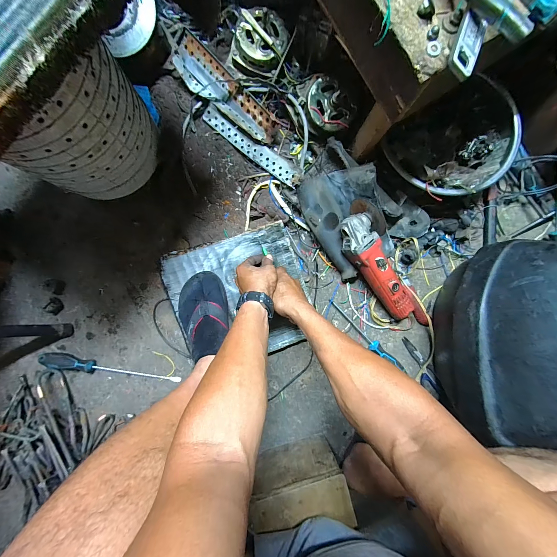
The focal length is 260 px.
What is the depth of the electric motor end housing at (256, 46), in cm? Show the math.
Endpoints: (265, 7), (251, 74)
Real span: about 14.4 cm
Span in the image = sqrt((265 - 251)^2 + (74 - 7)^2) = 68 px
Depth = focal length * real span / span in the image = 260 * 14.4 / 68 = 55.1 cm
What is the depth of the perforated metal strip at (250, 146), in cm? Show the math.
Endpoints: (204, 112), (298, 181)
Real span: about 26.4 cm
Span in the image = sqrt((298 - 204)^2 + (181 - 112)^2) = 117 px
Depth = focal length * real span / span in the image = 260 * 26.4 / 117 = 58.7 cm
